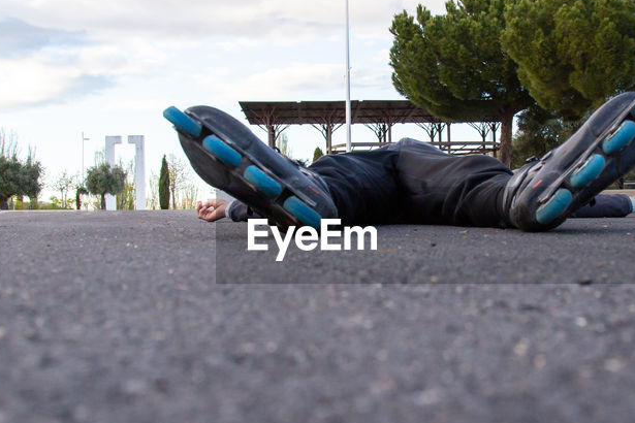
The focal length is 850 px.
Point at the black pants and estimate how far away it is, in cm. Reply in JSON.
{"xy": [414, 186], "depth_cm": 163.0}
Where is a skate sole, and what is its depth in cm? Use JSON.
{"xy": [247, 172], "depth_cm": 126.4}
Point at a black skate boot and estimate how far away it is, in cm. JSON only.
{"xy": [250, 167], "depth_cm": 126.6}
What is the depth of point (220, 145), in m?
1.250
